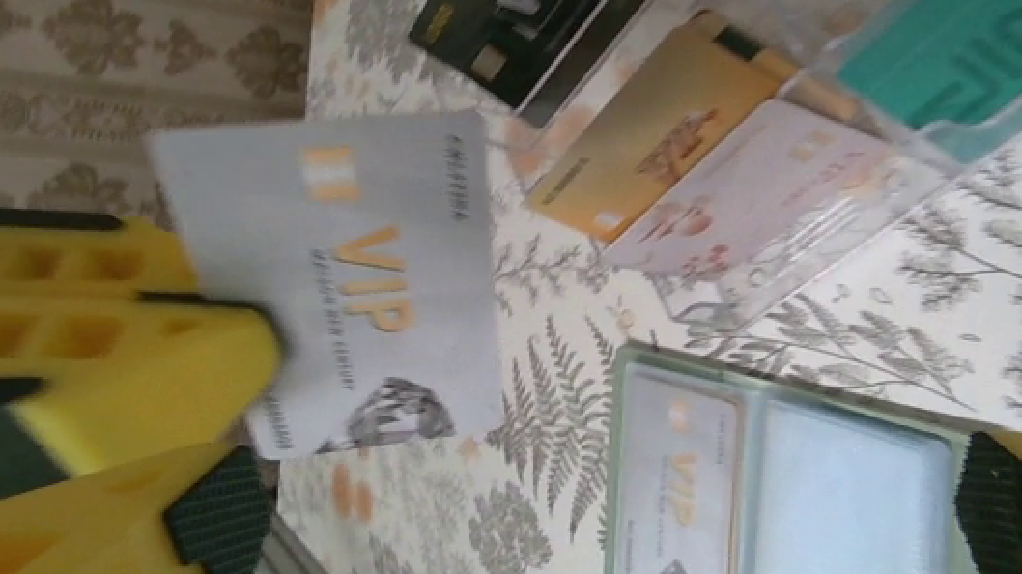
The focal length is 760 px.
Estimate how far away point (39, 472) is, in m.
0.120
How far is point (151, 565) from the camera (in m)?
0.073
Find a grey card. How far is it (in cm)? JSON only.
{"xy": [346, 302], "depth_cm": 14.7}
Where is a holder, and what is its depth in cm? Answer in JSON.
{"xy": [829, 505], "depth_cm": 23.2}
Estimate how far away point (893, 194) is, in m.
0.232
